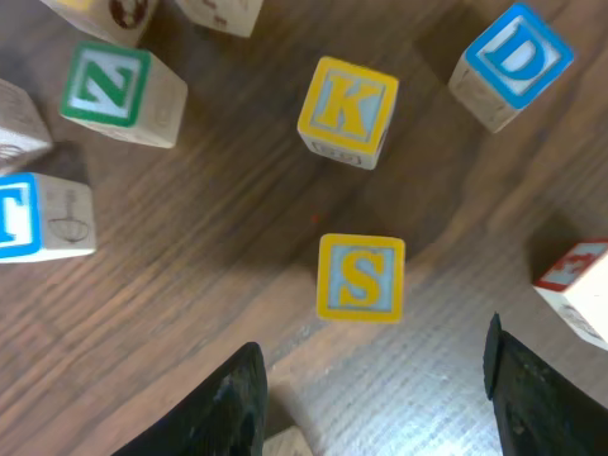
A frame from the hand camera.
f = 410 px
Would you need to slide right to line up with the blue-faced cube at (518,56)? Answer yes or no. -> yes
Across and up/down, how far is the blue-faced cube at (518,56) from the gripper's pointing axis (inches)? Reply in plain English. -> The sideways and vertical offset from the gripper's axis to the blue-faced cube at (518,56) is 2.2 inches right and 2.6 inches up.
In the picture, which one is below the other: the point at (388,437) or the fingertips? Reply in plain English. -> In the picture, the point at (388,437) is below the fingertips.
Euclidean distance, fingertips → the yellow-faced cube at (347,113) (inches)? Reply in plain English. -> The yellow-faced cube at (347,113) sits 3.7 inches from the gripper's fingertips.
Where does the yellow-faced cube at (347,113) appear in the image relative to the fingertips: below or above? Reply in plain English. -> In the image, the yellow-faced cube at (347,113) is above the fingertips.
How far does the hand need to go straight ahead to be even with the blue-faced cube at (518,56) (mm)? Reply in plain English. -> The fingertips would draw even with the blue-faced cube at (518,56) after a forward move of 90 millimetres.
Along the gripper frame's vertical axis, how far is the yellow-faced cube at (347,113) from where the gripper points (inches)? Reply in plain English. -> For the arm to point straight at the yellow-faced cube at (347,113), its up/down shift in the gripper's frame is 1.8 inches up.
